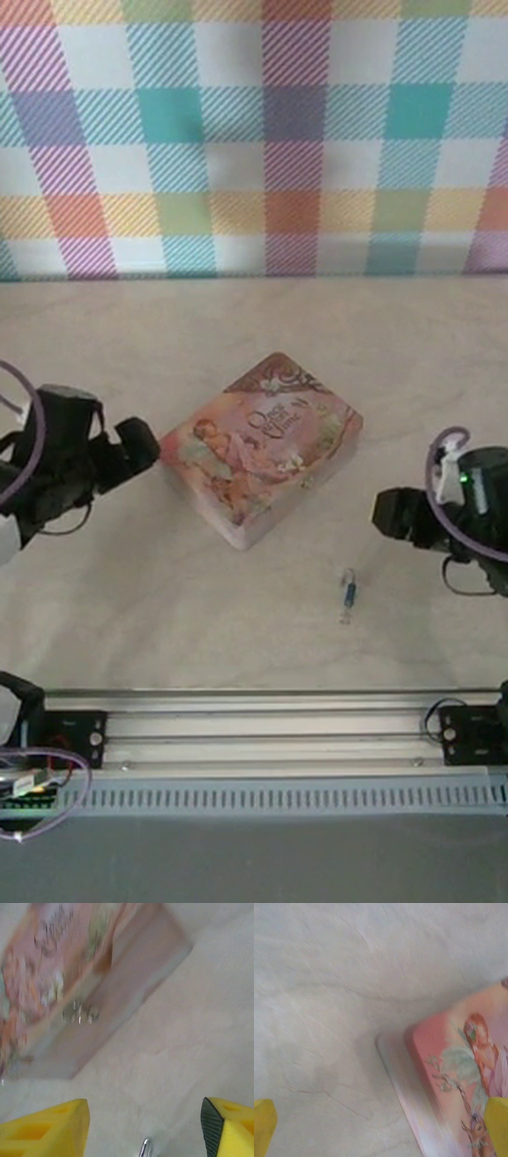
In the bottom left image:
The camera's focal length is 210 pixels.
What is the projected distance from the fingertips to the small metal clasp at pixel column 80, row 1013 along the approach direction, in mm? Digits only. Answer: 113
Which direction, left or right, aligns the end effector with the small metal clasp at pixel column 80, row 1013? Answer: left
